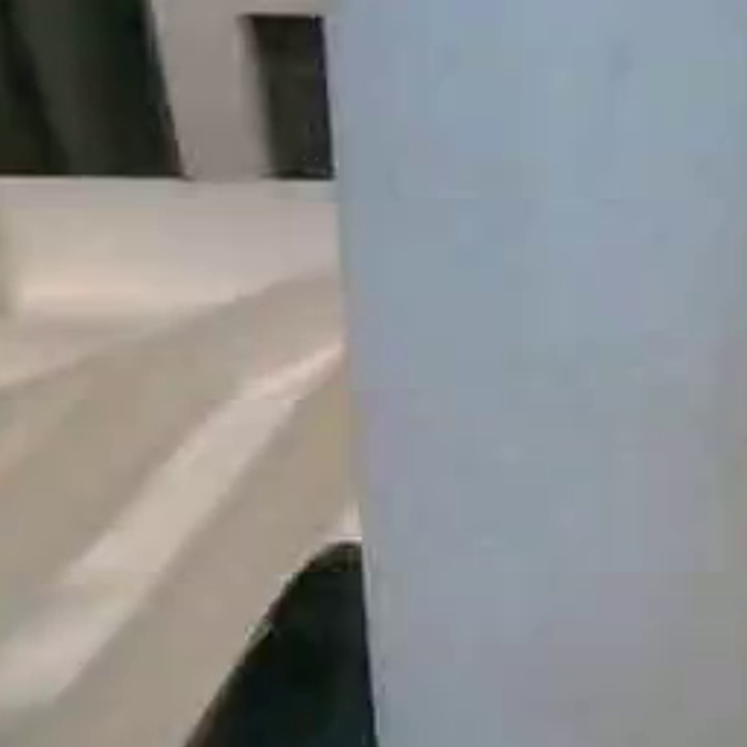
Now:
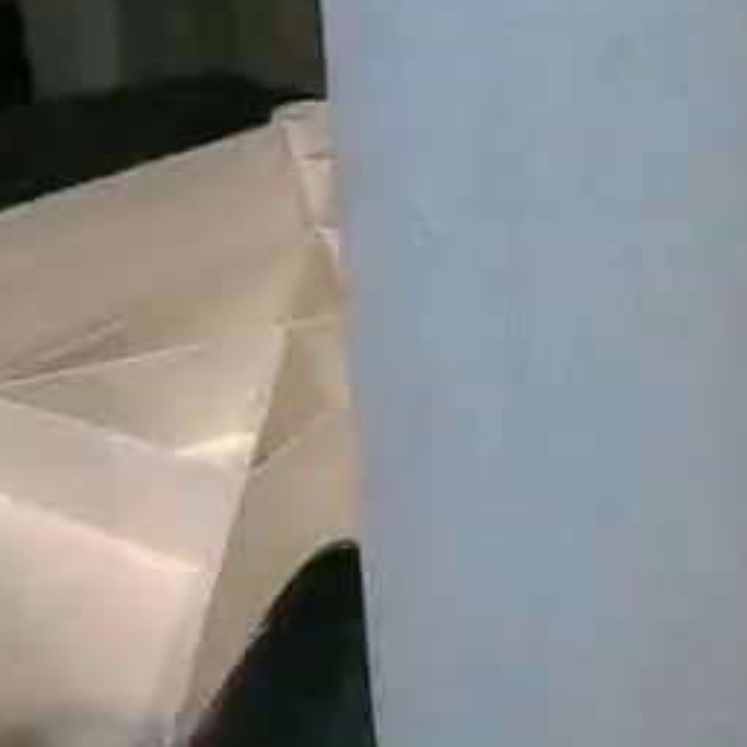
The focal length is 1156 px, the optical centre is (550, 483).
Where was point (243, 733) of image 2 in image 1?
on the gripper
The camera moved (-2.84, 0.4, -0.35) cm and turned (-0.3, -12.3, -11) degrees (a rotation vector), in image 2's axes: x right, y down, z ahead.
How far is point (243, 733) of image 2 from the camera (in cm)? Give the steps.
Match in image 1: it moves with the camera, so can't triangulate
Estimated depth ≈ 7.3 cm
